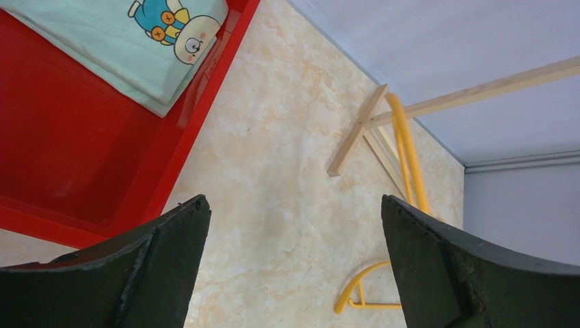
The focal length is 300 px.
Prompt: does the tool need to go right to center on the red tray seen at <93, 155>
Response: no

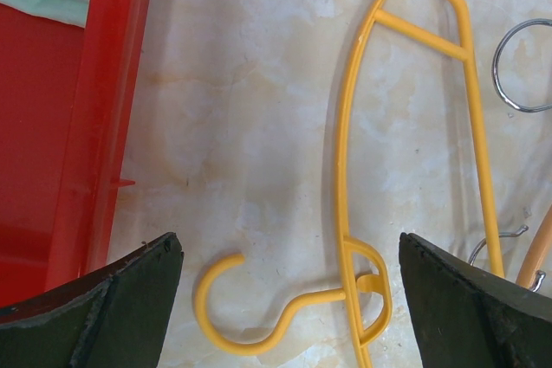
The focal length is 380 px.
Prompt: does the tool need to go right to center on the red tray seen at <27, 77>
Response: no

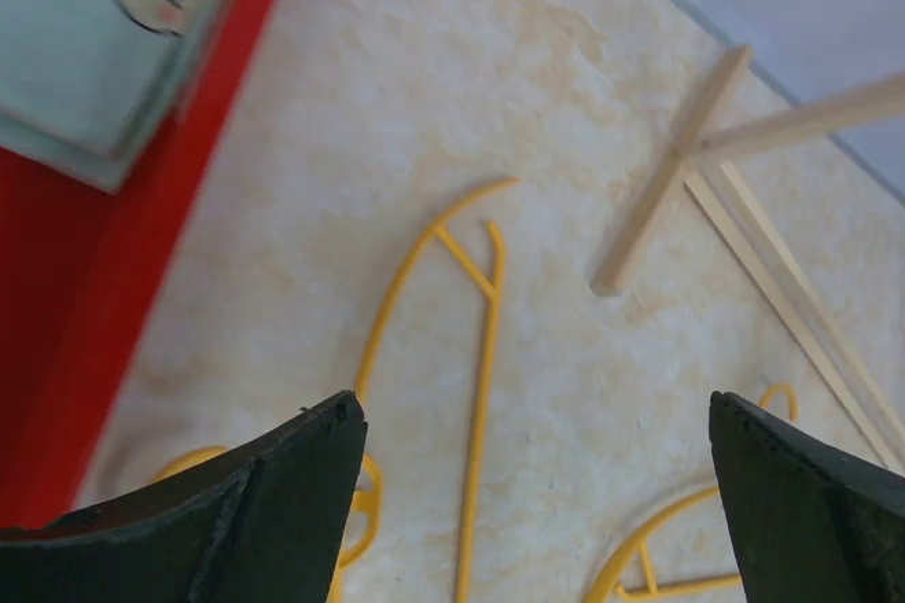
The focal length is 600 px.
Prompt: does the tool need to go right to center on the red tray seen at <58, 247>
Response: no

